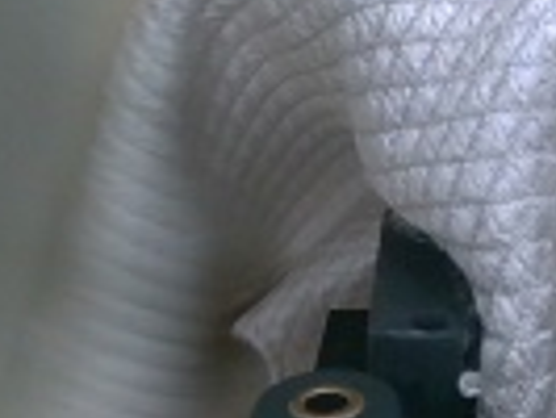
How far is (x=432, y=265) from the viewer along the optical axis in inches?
3.50

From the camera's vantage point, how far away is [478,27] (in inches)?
3.37

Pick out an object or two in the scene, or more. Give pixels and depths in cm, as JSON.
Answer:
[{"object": "folded white waffle-weave cloth", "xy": [461, 48], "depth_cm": 8.6}]

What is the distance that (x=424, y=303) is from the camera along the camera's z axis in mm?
83

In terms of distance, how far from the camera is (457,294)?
0.276 feet

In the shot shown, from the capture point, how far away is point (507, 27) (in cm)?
8.4

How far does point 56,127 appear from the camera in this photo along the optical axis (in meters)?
0.182

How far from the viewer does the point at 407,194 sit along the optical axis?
0.089m
